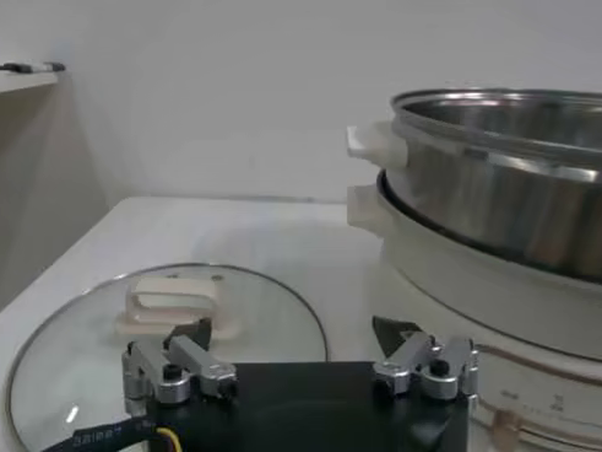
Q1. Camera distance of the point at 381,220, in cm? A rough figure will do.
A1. 34 cm

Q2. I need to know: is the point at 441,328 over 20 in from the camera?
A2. no

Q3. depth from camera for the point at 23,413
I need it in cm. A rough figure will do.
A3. 30 cm

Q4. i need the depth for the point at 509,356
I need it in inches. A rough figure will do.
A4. 11 in

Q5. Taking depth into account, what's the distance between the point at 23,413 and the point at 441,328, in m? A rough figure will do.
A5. 0.34 m

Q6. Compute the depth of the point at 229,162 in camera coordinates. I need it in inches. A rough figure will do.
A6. 28 in

